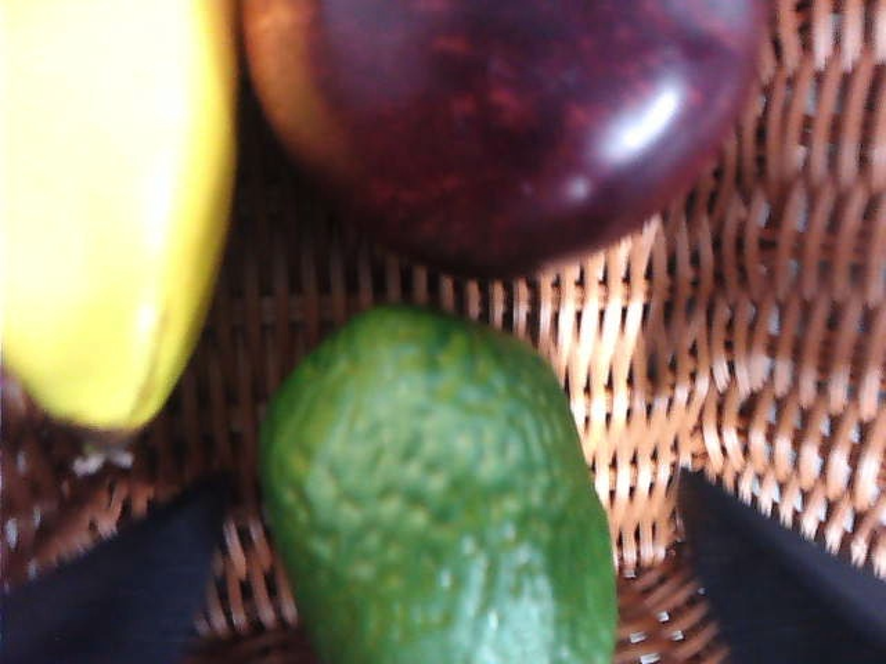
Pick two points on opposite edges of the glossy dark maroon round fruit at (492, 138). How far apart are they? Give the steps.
Physical size ≈ 6.0 cm
Opposite edges: (281, 138), (720, 138)
Size in pixels = 720 - 281 = 439 px
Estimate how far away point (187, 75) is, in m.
0.084
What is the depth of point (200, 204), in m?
0.091
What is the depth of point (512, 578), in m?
0.089
